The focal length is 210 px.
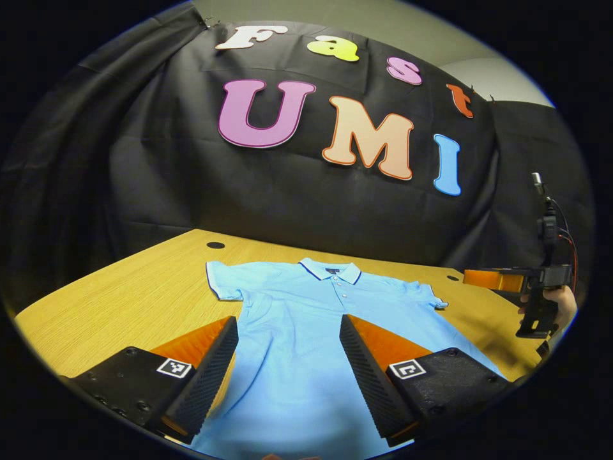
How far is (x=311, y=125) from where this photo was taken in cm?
57.7

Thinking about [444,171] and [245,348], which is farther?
[444,171]

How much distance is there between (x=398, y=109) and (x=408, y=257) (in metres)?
0.64

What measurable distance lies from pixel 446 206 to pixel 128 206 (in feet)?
4.01

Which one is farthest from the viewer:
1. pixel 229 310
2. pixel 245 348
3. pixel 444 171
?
pixel 444 171

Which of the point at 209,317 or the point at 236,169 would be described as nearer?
the point at 209,317

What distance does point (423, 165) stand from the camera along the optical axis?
63.0 cm

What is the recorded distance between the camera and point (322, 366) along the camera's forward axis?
18.9 cm

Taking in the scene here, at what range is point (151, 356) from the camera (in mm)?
57

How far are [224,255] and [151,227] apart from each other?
38.1 cm

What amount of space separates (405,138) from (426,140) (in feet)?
0.36

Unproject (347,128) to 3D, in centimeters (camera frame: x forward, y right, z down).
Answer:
(58.6, 13.8, -37.5)

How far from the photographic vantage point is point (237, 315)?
0.26 meters

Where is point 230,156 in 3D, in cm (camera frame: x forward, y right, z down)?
(57.9, -23.6, -26.8)

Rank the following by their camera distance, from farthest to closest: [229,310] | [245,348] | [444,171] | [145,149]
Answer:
1. [444,171]
2. [145,149]
3. [229,310]
4. [245,348]

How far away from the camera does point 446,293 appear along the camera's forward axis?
0.45 metres

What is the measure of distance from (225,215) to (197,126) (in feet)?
1.23

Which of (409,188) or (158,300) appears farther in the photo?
(409,188)

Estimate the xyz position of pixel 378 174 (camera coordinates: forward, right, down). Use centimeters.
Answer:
(62.8, 24.3, -21.1)

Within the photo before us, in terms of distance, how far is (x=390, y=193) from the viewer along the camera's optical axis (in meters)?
0.65

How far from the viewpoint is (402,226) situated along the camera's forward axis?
678mm

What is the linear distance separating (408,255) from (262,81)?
89.8 cm

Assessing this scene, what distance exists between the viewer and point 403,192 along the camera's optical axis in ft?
2.13
